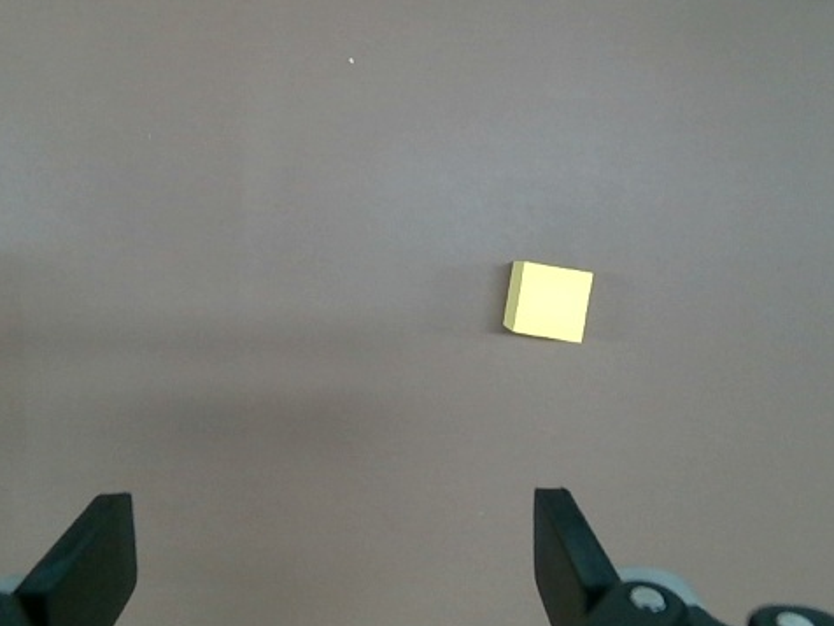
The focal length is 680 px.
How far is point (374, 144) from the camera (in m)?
0.650
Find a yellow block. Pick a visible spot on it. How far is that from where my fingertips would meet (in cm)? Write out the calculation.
Where the fingertips would meet: at (334, 502), depth ~ 16.4 cm
Yellow block: at (547, 297), depth ~ 58.7 cm
Forward = object depth - fingertip depth = 58.7 - 16.4 = 42.3 cm
Right of the fingertips ~ 15.6 cm
Down from the fingertips ~ -2.3 cm
Total distance = sqrt(forward**2 + right**2 + down**2) = sqrt(42.3**2 + 15.6**2 + (-2.3)**2) = 45.1 cm
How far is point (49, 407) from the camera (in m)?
0.664
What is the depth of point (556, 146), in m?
0.644
